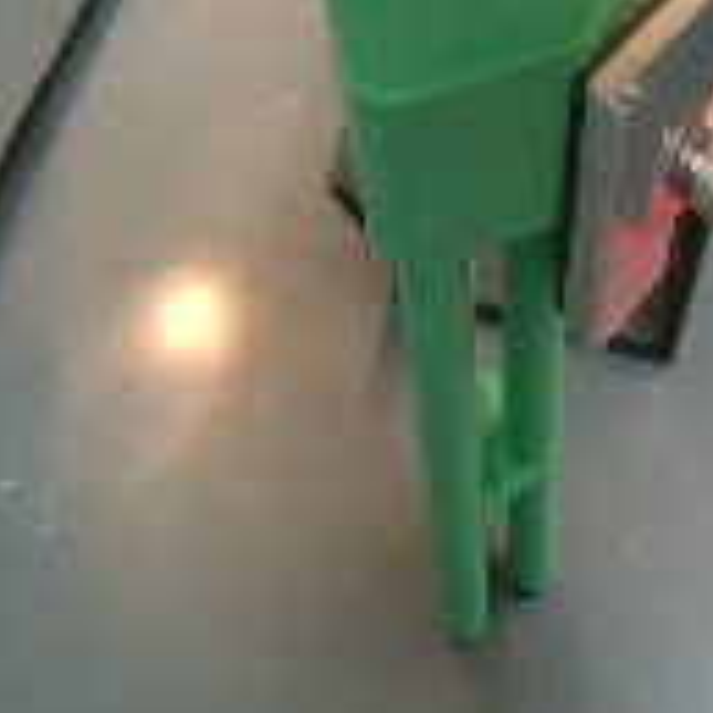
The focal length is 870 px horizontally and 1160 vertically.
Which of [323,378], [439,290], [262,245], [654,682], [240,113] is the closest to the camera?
[439,290]

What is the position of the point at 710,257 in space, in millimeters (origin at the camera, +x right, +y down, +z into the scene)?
(116, -25, 271)

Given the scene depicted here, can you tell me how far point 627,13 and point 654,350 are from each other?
5.73 inches

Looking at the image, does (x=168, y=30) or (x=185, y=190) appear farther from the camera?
(x=168, y=30)

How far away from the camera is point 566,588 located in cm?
22.9

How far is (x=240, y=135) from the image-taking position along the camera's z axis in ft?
1.019

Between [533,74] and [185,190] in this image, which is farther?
[185,190]

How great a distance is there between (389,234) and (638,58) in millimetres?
42

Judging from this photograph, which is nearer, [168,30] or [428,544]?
[428,544]

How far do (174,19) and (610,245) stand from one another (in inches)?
9.91

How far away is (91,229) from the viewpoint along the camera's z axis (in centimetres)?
29.8

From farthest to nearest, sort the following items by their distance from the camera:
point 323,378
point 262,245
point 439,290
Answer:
point 262,245 → point 323,378 → point 439,290

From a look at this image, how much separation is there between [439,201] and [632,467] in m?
0.138

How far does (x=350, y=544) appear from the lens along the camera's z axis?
0.790 ft

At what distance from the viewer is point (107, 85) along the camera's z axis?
32.6 cm

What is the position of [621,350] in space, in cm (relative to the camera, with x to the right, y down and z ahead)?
(8.2, -0.1, 25.7)

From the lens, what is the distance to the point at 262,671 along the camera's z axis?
0.749 ft

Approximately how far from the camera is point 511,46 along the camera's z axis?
115mm

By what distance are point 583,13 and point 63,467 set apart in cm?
19.4

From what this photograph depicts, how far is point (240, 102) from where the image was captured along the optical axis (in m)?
0.318

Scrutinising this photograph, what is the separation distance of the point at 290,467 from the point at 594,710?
98 mm

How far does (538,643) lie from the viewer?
8.79 inches

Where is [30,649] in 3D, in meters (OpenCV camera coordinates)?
(-0.085, 0.058, 0.237)
